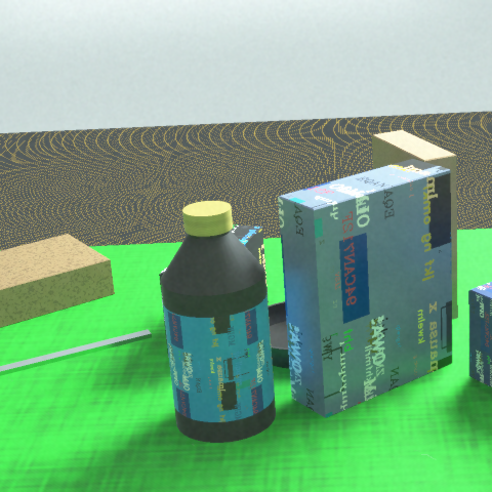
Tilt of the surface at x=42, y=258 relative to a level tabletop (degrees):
0
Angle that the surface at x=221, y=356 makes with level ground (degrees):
90
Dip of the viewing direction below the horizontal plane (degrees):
20
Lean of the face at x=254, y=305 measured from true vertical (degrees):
1
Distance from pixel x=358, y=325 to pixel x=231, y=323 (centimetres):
9.2
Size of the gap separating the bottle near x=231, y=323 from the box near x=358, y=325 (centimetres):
1.5
